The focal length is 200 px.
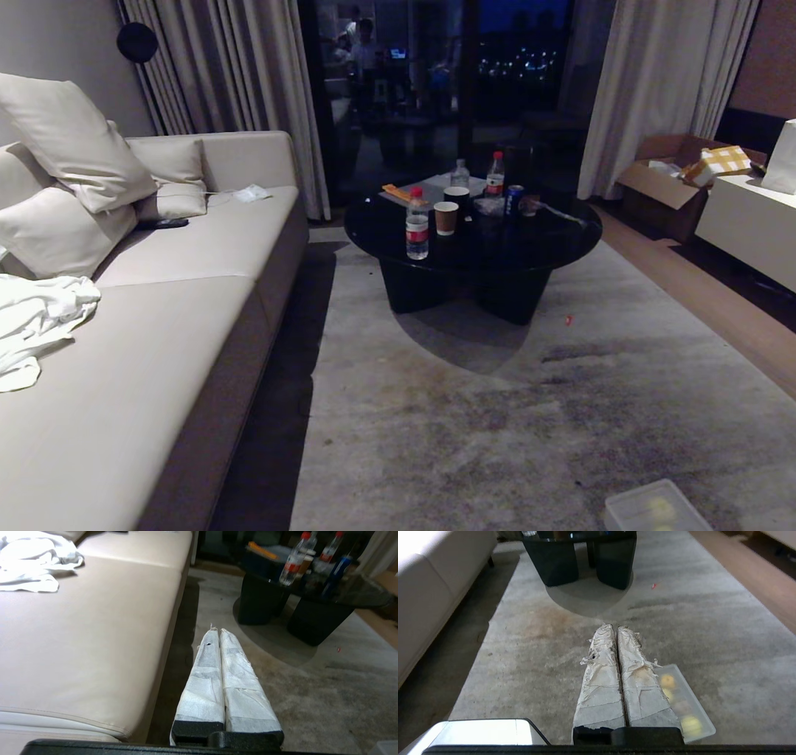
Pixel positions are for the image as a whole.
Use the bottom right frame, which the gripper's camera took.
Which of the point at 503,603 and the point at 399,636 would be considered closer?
the point at 399,636

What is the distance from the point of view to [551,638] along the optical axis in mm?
1046

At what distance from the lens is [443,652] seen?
1.042 m

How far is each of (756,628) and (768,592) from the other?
0.372 meters

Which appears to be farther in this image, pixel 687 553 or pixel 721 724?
pixel 687 553

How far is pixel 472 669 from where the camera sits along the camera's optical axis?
954 mm

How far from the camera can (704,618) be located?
105.5 cm

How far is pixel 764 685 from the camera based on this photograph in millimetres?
787

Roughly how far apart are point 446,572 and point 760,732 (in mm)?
1525

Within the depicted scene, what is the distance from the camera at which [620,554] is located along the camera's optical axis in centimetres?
107.9

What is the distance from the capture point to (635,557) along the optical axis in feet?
5.144

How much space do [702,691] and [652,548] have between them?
1.330 meters

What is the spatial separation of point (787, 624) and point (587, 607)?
41.21 inches

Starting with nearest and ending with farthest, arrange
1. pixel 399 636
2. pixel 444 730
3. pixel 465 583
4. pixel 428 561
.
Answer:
pixel 444 730 < pixel 399 636 < pixel 428 561 < pixel 465 583

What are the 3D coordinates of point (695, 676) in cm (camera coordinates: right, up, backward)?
(40.4, -13.5, -82.6)

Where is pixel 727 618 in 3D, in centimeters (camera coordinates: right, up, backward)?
(68.0, 13.6, -104.4)

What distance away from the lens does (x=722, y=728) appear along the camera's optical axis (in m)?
0.691

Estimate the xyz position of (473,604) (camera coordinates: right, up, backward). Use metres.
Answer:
(-0.829, 0.270, -1.320)

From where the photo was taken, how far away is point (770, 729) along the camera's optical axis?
2.240 ft

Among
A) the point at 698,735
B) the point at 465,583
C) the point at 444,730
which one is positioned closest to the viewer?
the point at 444,730

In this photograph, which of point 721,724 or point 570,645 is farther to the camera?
point 570,645

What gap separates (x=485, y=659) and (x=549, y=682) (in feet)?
1.253

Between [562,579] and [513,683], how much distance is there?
2.570 feet
